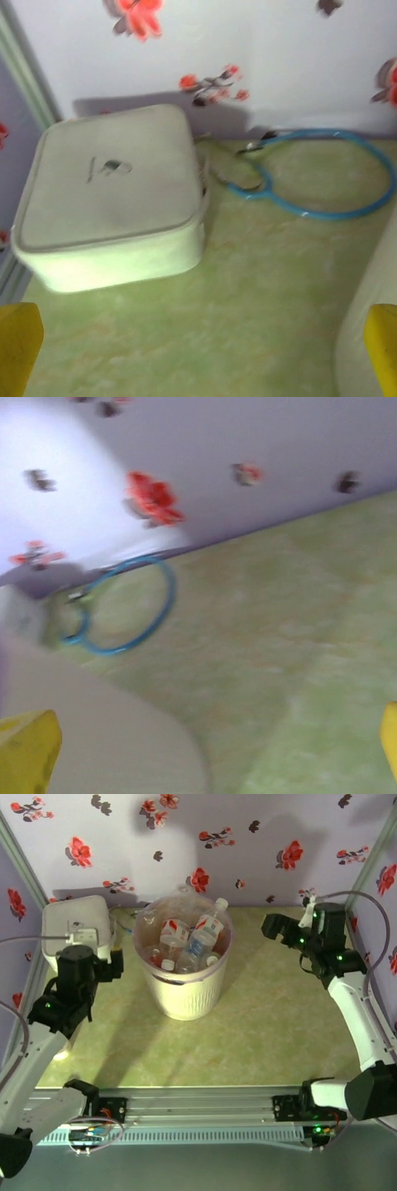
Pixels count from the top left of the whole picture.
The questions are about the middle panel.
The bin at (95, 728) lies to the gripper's left.
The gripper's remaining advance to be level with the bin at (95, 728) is 11 cm.
